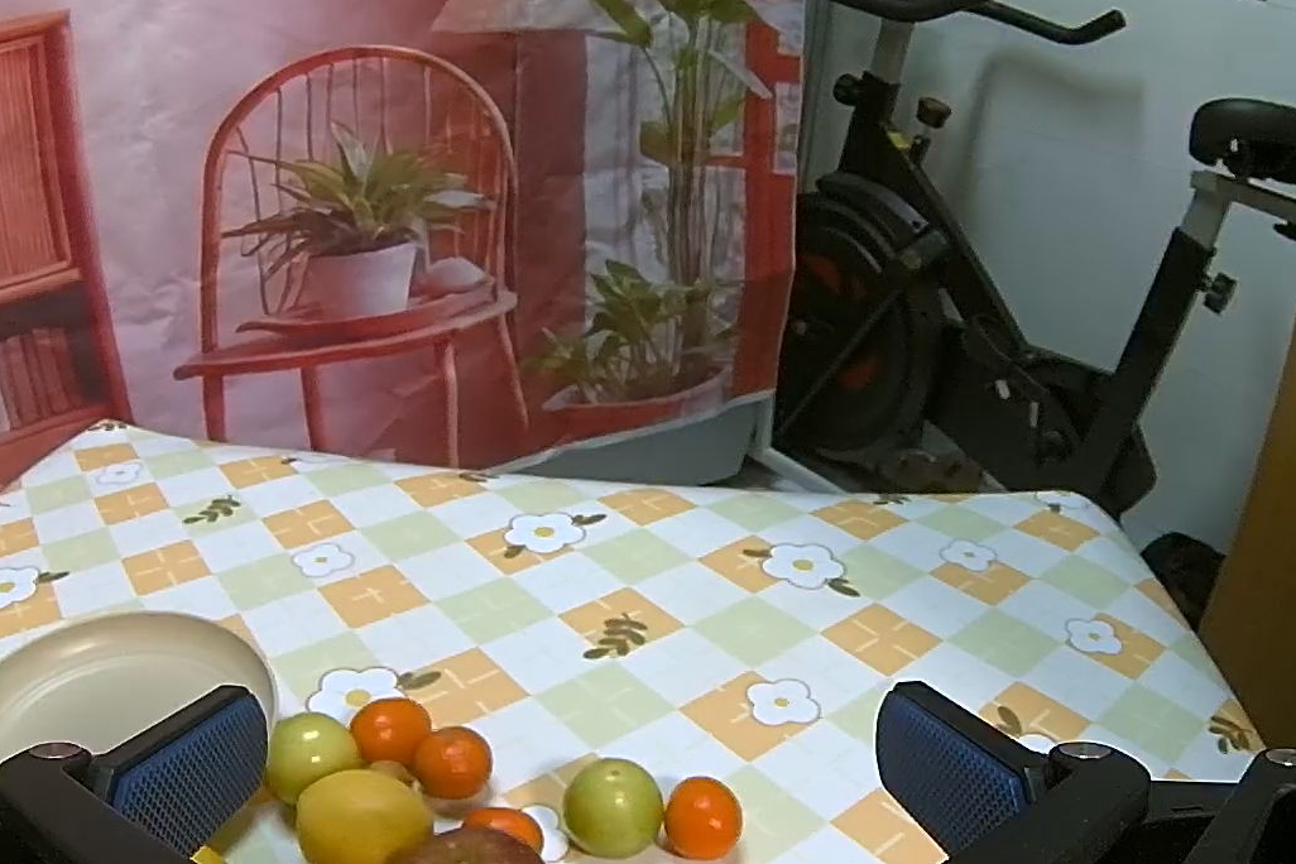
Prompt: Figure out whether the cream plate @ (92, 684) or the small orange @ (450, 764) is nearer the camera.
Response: The small orange, it seems.

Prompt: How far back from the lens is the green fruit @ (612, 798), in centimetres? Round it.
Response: Roughly 39 cm.

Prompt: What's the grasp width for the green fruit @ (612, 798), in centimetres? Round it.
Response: roughly 4 cm

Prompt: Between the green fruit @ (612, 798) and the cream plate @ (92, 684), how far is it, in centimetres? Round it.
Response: The distance is about 32 cm.

